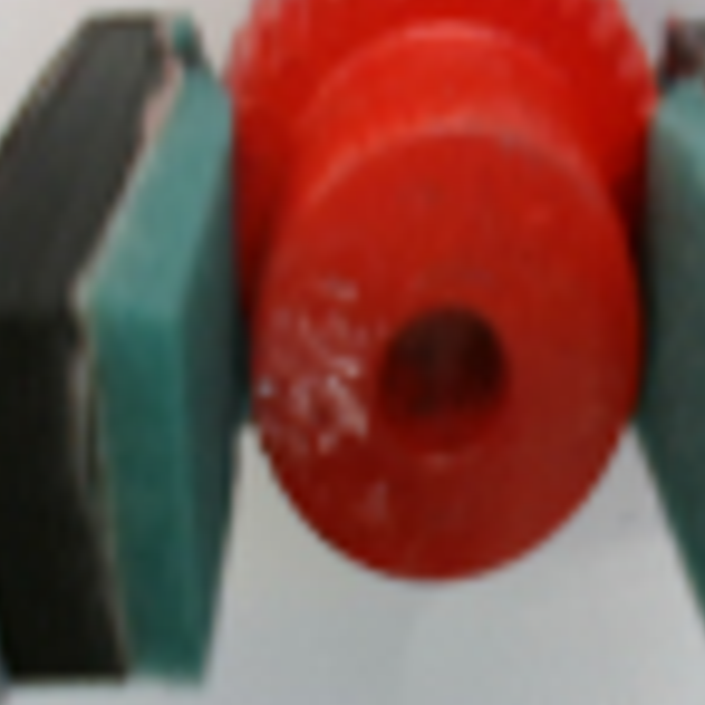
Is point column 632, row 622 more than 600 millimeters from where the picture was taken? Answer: no
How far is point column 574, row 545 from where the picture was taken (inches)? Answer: Close to 13.2 inches.
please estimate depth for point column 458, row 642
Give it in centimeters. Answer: Looks like 35.2 centimeters.
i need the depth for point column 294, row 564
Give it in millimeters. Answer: Looks like 333 millimeters.
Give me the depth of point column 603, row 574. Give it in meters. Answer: It's 0.340 meters away.
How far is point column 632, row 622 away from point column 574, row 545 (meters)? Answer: ~0.066 meters
